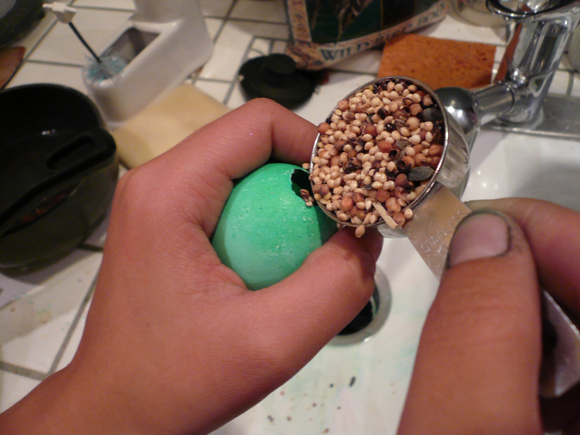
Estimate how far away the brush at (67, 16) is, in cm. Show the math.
Edge pixels: (45, 3), (114, 76)
Actual size across the line of sight ~ 9.6 cm
Size in the image = sqrt((114 - 45)**2 + (76 - 3)**2) = 100 px
Focal length ~ 470 px
Distance = focal length * actual size / size in the image = 470 * 9.6 / 100 = 45.1 cm
